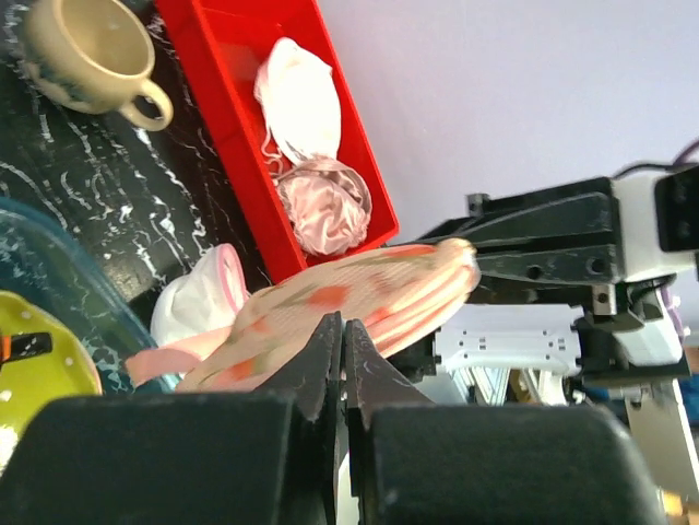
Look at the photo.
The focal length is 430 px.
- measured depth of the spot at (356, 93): 81.6 centimeters.
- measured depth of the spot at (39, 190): 38.9 centimeters.
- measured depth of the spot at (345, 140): 74.5 centimeters.
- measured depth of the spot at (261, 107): 62.7 centimeters.
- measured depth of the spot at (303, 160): 69.5 centimeters.
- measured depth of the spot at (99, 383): 37.0 centimeters.
